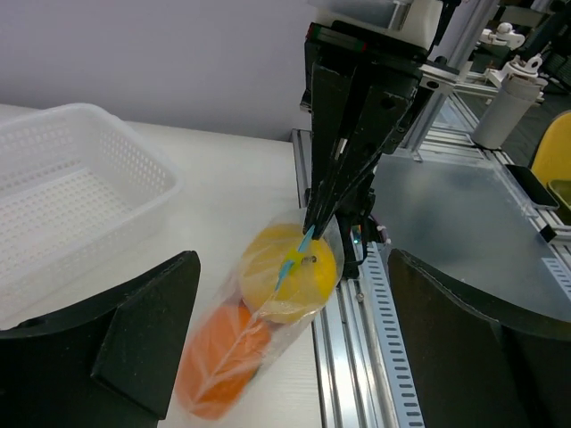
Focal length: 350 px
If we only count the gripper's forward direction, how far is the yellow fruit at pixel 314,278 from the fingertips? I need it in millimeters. 47 millimeters
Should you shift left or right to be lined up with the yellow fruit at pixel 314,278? right
